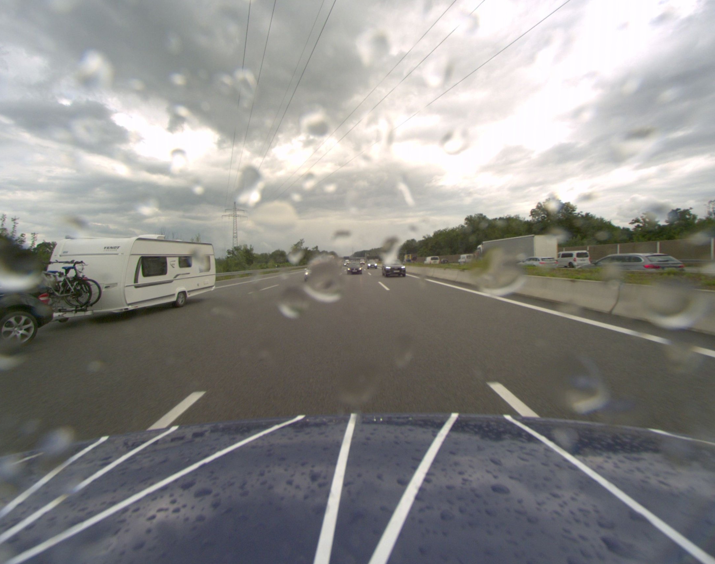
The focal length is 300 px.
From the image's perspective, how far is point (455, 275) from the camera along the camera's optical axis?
20.1 m

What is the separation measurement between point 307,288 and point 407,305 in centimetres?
908

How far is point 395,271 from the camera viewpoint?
1174 inches

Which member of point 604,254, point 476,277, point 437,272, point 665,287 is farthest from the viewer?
point 604,254

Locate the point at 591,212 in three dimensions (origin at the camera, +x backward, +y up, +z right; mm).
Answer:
(-58636, 13712, 45974)

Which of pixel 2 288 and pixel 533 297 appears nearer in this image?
pixel 2 288

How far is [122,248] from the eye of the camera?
881cm

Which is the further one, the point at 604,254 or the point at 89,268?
the point at 604,254

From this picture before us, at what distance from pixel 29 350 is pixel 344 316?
688cm

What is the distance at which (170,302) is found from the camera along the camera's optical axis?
1049 cm

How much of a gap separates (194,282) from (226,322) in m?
4.49

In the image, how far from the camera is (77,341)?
6.86m

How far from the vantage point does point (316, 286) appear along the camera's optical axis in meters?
20.1

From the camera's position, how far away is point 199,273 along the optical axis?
12342 mm

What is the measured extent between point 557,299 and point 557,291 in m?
0.25

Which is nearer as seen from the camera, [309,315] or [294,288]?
[309,315]

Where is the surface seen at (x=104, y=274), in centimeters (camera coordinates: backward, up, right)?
(-841, 21, -720)

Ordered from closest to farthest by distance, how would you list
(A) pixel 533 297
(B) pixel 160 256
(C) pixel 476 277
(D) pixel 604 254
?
(B) pixel 160 256, (A) pixel 533 297, (C) pixel 476 277, (D) pixel 604 254

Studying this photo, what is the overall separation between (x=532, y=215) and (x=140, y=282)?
235 feet

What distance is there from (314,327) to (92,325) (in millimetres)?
6717

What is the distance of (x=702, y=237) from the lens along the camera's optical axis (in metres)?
35.9

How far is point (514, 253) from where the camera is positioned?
37.9 metres

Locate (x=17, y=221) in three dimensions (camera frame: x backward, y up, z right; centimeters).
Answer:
(-1606, 332, -1876)
